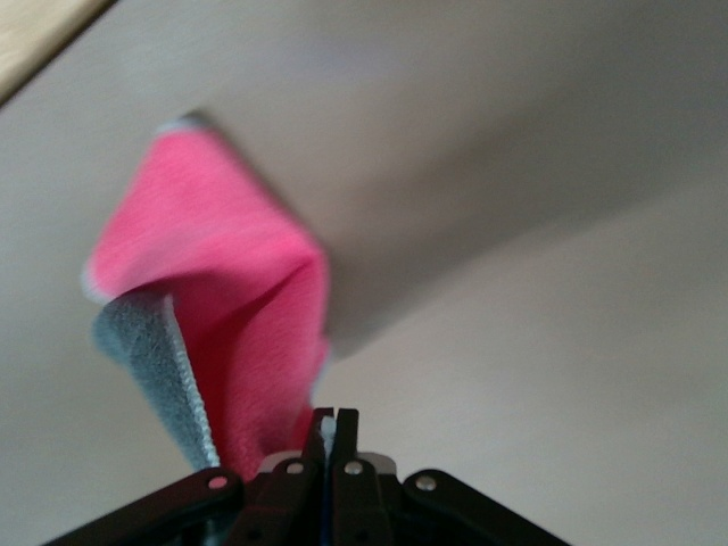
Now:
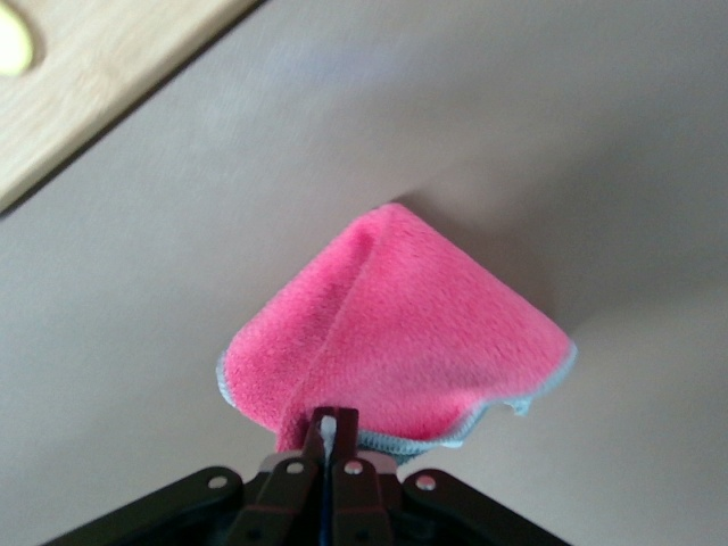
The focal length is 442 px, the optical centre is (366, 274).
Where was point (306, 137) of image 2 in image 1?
[228, 88]
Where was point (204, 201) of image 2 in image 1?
[139, 149]
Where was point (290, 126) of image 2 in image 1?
[212, 78]
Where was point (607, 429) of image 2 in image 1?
[507, 334]
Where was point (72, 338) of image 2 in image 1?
[34, 274]
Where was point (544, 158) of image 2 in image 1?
[446, 107]
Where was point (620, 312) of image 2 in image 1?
[515, 240]
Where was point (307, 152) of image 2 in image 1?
[230, 103]
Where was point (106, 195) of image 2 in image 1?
[43, 143]
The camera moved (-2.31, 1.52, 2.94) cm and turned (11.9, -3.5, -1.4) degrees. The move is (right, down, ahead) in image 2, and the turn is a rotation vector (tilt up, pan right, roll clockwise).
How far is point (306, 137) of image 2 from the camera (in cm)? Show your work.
In image 1: (228, 88)
Lens distortion: small
With the camera's turn undone = (228, 88) rotated by (-11.9, 3.5, 1.4) degrees = (268, 188)
Shift in y = 188 - 137 = 51 px
Pixels from centre = 188 - 274 = -86 px
Depth = (focal length * move down - pixels from centre * move ahead) / shift = (442 * 1.52 - (-86) * 2.94) / 51 = (671.84 - (-252.84)) / 51 = 924.68 / 51 = 18.1 cm
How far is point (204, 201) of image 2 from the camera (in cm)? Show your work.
In image 1: (139, 149)
Lens distortion: small
With the camera's turn undone = (139, 149) rotated by (-11.9, 3.5, 1.4) degrees = (181, 241)
Shift in y = 241 - 201 = 40 px
Pixels from centre = 241 - 274 = -33 px
Depth = (focal length * move down - pixels from centre * move ahead) / shift = (442 * 1.52 - (-33) * 2.94) / 40 = (671.84 - (-97.02)) / 40 = 768.86 / 40 = 19.2 cm
